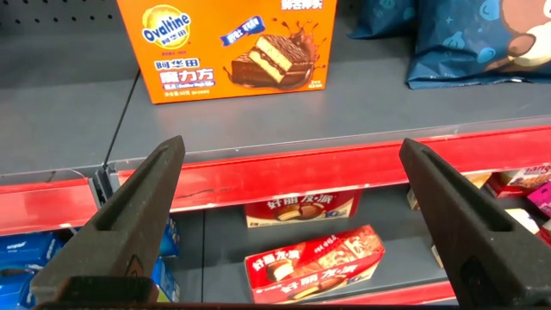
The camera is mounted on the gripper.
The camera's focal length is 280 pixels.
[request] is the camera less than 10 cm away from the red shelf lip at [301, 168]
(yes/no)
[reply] No
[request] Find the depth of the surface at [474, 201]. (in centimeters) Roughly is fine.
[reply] Around 9 cm
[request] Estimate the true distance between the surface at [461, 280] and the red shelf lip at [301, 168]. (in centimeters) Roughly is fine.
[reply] Around 16 cm
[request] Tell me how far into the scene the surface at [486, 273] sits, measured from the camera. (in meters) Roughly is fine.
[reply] Around 0.07 m
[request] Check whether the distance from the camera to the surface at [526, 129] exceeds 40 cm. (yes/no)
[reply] No
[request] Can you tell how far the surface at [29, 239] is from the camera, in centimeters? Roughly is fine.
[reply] Around 49 cm
